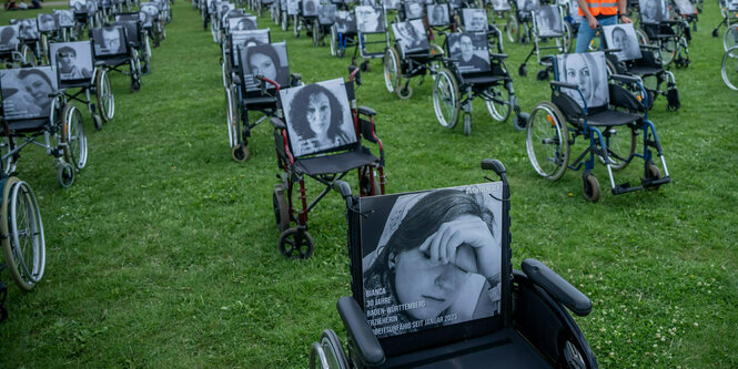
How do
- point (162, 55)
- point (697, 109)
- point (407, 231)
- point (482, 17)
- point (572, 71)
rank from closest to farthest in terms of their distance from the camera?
point (407, 231), point (572, 71), point (697, 109), point (482, 17), point (162, 55)

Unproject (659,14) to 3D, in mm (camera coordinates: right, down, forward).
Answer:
(4938, -2884, 10359)

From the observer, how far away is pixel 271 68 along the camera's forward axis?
23.3 feet

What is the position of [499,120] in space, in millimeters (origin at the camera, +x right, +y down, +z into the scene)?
(1700, -836, 7918)

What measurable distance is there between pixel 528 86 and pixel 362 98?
2.72 m

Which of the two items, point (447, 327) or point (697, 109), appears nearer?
point (447, 327)

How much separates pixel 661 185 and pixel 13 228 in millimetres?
5195

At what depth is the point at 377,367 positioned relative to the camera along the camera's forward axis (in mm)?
2568

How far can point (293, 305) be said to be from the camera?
3.96 m

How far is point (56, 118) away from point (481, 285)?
570 centimetres

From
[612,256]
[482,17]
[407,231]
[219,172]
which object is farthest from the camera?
[482,17]

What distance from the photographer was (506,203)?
268 cm

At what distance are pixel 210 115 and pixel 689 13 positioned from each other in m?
9.48

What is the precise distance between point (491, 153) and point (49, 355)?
187 inches

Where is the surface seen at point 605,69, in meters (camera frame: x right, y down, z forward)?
(2.21, -1.08, 5.70)

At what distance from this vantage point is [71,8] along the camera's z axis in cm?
1991

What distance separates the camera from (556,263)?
169 inches

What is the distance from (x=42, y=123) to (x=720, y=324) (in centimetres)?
648

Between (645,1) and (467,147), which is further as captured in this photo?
(645,1)

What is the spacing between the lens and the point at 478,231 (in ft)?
8.70

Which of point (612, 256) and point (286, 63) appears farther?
point (286, 63)

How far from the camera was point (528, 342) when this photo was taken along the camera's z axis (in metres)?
2.67

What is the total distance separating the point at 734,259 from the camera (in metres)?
4.22
